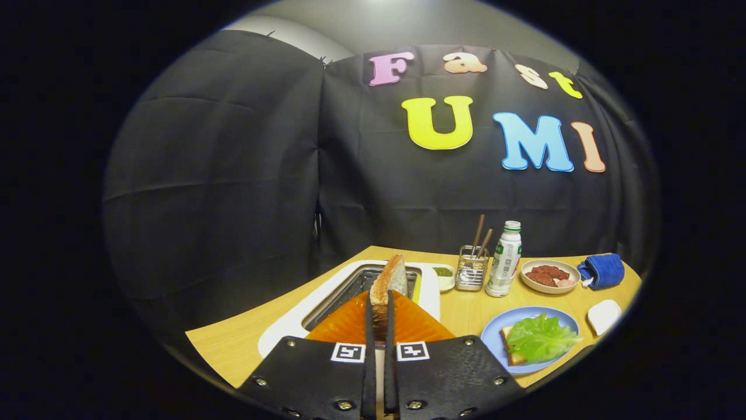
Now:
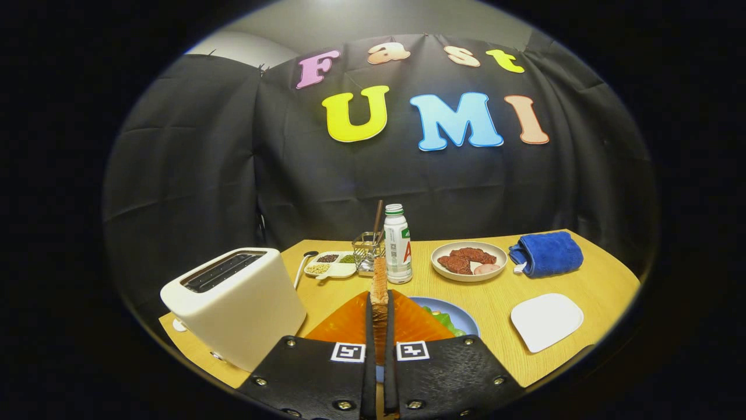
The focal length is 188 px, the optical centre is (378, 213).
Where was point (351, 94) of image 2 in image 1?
[433, 100]
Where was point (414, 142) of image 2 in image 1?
[497, 159]
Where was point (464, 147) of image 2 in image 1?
[542, 170]
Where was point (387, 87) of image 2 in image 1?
[470, 99]
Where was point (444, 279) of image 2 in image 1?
[534, 292]
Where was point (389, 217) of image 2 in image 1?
[508, 233]
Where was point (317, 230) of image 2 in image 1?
[389, 237]
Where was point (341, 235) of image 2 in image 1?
[417, 246]
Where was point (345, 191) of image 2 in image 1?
[427, 200]
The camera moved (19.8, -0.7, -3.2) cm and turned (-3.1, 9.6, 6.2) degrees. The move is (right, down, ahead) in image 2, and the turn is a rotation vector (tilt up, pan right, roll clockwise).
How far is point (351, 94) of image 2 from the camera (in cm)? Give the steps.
Match in image 1: (433, 100)
Lens distortion: too large to triangulate
Depth by eye ≈ 69.5 cm
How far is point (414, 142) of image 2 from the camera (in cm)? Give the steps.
Match in image 1: (497, 159)
Lens distortion: too large to triangulate
Depth by eye ≈ 68.8 cm
